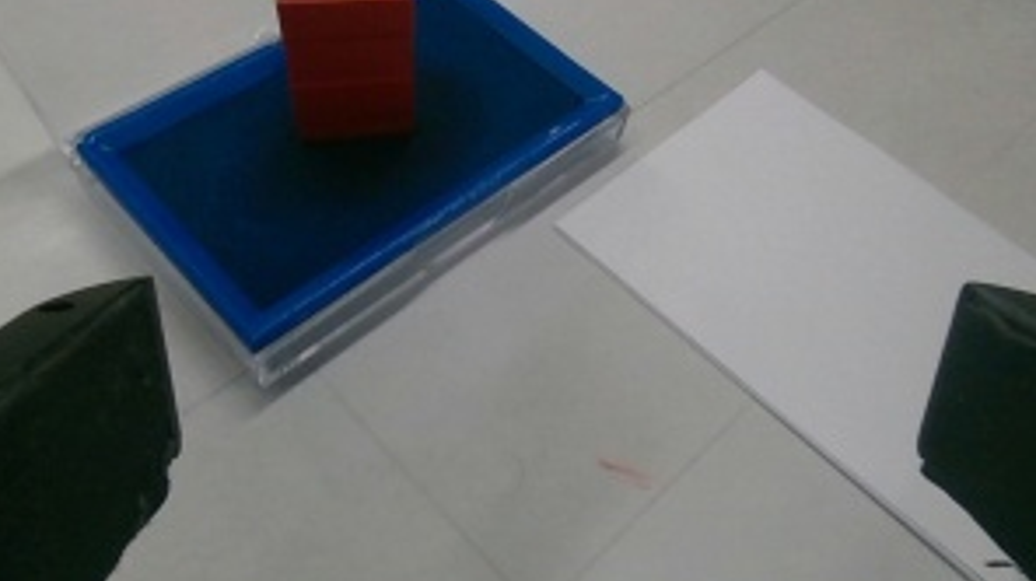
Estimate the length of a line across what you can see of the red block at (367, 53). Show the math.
Real size ≈ 3.0 cm
Opposite edges: (289, 58), (411, 51)
Size in the image = √((411 - 289)² + (58 - 51)²) = 122 px
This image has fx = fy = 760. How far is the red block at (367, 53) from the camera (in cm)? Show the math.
Depth = focal length × real size / size in the image = 760 × 3.0 / 122 = 18.7 cm
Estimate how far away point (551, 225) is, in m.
0.222
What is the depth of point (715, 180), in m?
0.236
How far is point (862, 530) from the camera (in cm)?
18.5
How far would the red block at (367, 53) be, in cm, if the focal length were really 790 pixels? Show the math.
Depth = focal length × real size / size in the image = 790 × 3.0 / 122 = 19.4 cm
